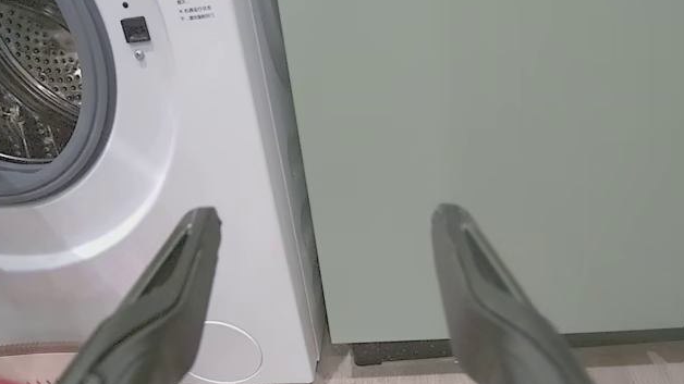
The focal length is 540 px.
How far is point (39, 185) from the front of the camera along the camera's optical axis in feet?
1.88

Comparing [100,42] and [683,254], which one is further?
[683,254]

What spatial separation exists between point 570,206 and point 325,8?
0.32m

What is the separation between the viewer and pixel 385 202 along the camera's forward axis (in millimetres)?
557

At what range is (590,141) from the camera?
1.699ft

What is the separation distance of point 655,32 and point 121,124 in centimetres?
50.4

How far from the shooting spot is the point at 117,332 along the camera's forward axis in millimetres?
76

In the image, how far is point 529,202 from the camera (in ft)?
1.81

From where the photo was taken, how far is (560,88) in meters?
0.49

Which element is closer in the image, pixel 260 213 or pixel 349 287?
pixel 260 213

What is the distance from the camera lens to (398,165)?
53.6cm

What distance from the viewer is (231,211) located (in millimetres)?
553

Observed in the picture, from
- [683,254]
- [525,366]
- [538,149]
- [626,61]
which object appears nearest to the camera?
[525,366]

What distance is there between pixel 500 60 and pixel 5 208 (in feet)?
1.81

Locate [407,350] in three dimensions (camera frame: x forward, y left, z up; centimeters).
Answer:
(69.0, -8.5, -20.4)

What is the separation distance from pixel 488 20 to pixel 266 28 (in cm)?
19.6

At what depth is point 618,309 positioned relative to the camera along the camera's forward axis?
62.3 centimetres

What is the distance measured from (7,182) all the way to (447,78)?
0.49m

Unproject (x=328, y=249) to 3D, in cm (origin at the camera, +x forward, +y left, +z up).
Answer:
(59.1, 1.5, -6.4)

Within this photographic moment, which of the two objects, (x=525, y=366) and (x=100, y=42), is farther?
(x=100, y=42)

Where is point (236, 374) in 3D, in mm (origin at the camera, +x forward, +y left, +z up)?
(685, 135, -235)

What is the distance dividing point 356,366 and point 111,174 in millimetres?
418

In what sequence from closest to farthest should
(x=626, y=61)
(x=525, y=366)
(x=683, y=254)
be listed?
(x=525, y=366)
(x=626, y=61)
(x=683, y=254)
